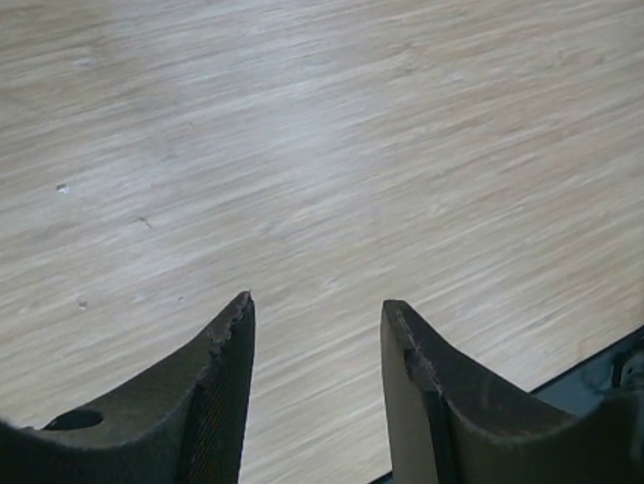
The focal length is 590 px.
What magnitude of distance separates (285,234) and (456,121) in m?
0.113

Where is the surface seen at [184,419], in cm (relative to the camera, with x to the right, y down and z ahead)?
(-1.7, 2.2, 7.5)

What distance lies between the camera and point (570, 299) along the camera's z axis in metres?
0.436

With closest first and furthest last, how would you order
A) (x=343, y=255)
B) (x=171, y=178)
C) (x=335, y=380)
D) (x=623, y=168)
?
(x=171, y=178), (x=343, y=255), (x=335, y=380), (x=623, y=168)

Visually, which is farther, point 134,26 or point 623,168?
point 623,168

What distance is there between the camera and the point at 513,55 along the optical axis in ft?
1.055

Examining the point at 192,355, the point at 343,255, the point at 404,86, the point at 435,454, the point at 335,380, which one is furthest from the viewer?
the point at 335,380

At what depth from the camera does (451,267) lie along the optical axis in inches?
14.34

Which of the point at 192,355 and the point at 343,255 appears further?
the point at 343,255

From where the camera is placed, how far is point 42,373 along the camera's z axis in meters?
0.270

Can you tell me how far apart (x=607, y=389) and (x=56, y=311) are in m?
0.450

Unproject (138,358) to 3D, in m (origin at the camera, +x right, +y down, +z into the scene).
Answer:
(-0.089, 0.056, 0.290)

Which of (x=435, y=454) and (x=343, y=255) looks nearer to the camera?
(x=435, y=454)

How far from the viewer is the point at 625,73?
368 mm

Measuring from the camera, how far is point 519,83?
0.332m

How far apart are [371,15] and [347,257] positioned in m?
0.125

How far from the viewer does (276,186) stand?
11.31 inches

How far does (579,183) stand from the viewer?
0.389 metres

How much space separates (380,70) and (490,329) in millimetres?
206

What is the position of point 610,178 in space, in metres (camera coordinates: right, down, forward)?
(0.199, -0.044, 0.402)

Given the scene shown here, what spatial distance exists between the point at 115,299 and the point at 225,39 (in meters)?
0.126

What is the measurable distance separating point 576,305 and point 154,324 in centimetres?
31.5

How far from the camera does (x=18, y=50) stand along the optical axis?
217mm
